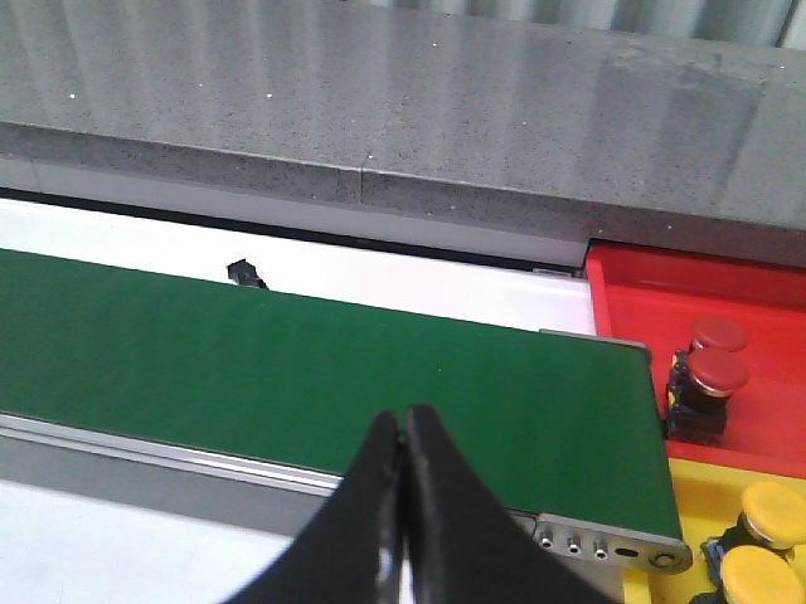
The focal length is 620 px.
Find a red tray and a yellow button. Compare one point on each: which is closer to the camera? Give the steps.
Red tray: pixel (650, 292), depth ≈ 60.3 cm
Yellow button: pixel (757, 578), depth ≈ 30.1 cm
Depths: 30.1 < 60.3
Closer to the camera: yellow button
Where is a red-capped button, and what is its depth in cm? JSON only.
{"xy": [718, 370], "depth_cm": 41.9}
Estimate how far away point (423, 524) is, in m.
0.078
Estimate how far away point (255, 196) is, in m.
0.636
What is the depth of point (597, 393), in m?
0.404
